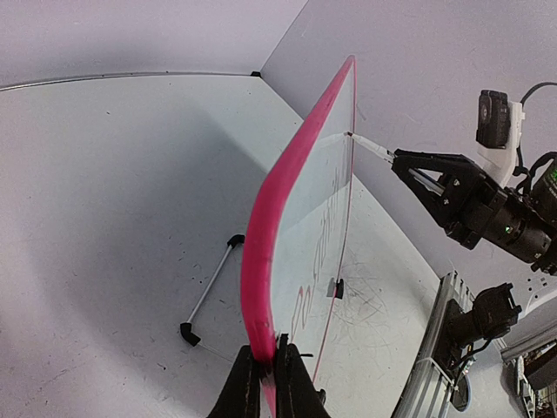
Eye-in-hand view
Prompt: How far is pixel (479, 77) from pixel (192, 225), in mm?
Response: 621 millimetres

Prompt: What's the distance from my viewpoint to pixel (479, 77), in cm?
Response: 47.6 centimetres

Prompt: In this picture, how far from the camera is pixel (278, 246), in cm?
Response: 7.2 centimetres

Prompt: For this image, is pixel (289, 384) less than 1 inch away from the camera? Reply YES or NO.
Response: NO

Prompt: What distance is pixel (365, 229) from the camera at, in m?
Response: 0.563 metres

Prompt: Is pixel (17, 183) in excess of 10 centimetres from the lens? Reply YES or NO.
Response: YES

